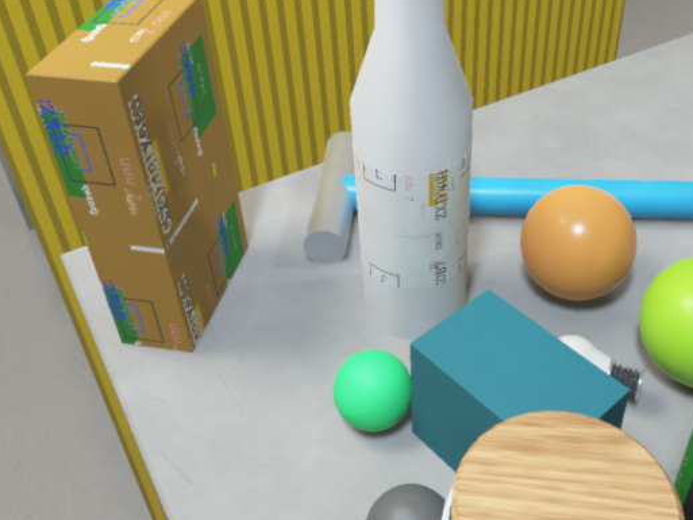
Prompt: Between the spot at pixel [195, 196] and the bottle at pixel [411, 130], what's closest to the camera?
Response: the bottle at pixel [411, 130]

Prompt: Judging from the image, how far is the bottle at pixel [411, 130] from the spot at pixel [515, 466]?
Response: 162 mm

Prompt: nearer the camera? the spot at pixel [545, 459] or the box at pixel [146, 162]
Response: the spot at pixel [545, 459]

